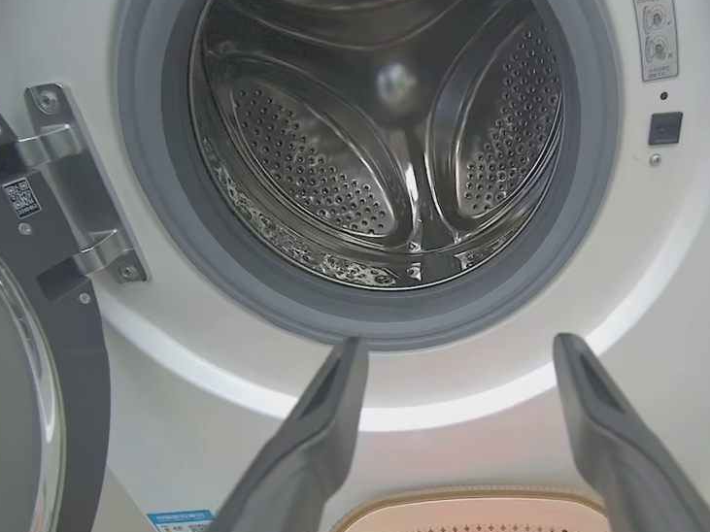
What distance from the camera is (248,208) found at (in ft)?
1.39

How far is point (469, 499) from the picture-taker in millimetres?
448

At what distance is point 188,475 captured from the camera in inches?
19.42

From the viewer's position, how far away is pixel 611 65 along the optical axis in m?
0.29

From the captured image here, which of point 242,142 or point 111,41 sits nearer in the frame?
point 111,41

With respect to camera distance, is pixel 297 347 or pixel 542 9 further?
pixel 297 347

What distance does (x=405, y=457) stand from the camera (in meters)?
0.46

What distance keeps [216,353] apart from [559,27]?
365 millimetres

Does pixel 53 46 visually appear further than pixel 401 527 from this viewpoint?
No

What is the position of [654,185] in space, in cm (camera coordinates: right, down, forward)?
(22.3, -6.2, 32.1)

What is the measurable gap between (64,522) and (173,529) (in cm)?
25.0

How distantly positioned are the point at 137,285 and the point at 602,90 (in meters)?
0.38

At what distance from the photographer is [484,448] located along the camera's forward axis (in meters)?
0.45

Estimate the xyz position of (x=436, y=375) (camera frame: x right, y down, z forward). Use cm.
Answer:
(7.5, 10.0, 42.2)

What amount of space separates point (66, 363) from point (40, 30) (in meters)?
0.21

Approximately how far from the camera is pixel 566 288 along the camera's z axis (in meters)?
0.37

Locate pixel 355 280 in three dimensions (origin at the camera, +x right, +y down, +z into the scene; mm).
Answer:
(2, 12, 411)

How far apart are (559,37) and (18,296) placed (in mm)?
365

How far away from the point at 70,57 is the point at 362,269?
9.53 inches

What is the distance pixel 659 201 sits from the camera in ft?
1.06

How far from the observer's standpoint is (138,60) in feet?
1.11
